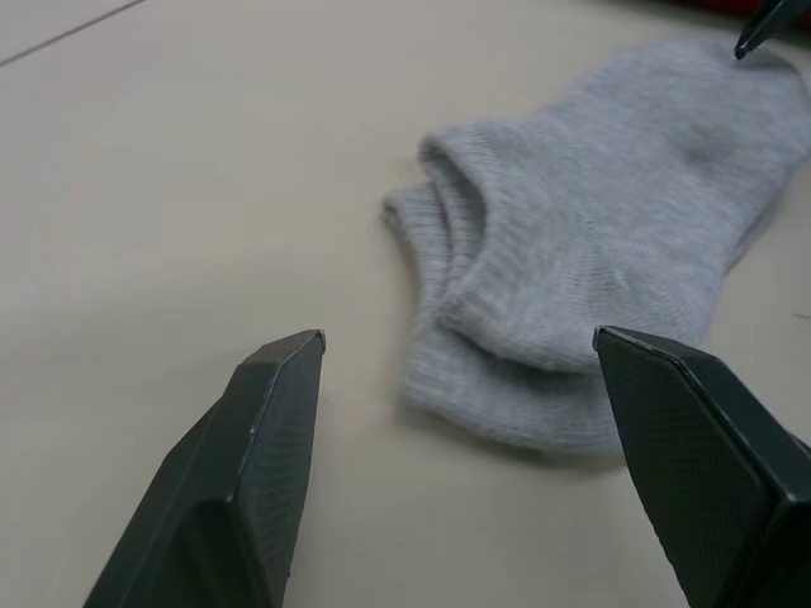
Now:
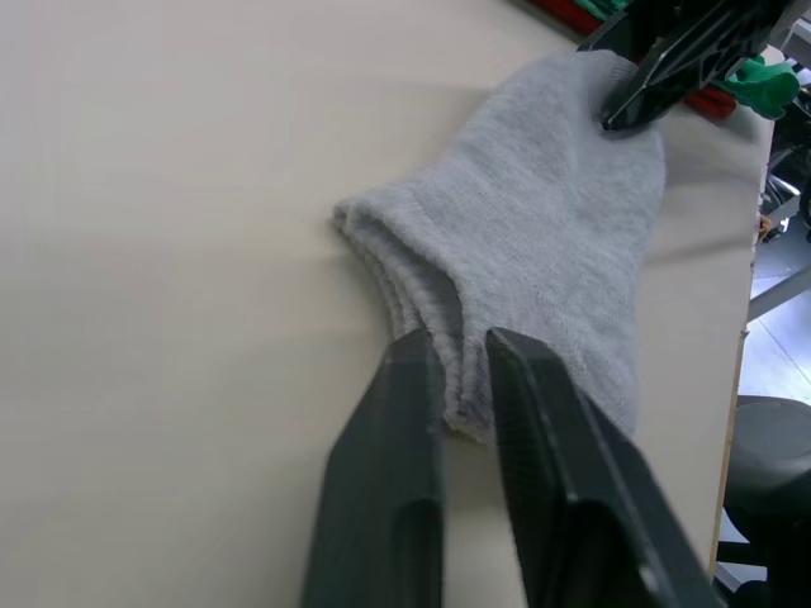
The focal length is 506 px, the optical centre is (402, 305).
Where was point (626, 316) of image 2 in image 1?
moved
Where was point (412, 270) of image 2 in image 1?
moved
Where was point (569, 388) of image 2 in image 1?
on the gripper
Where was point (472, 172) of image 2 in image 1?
moved
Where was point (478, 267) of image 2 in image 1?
moved
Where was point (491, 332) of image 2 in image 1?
on the gripper
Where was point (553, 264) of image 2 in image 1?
moved
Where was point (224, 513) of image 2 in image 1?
out of view
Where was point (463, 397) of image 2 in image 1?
moved
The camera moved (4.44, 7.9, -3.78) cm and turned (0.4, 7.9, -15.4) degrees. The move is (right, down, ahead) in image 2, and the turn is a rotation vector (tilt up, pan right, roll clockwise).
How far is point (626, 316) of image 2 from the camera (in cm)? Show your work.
Match in image 1: it moved, so can't triangulate
Estimated depth ≈ 14.1 cm
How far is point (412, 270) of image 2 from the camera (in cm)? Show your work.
Match in image 1: it moved, so can't triangulate
Estimated depth ≈ 11.9 cm
